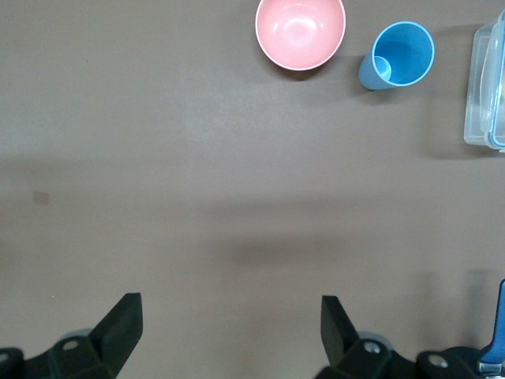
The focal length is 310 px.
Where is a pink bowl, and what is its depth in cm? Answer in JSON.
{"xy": [298, 31], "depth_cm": 49.5}
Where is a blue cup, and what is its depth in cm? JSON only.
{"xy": [400, 57], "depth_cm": 47.4}
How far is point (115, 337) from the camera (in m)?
0.121
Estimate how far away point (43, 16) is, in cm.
51.5
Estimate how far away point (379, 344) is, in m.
0.104
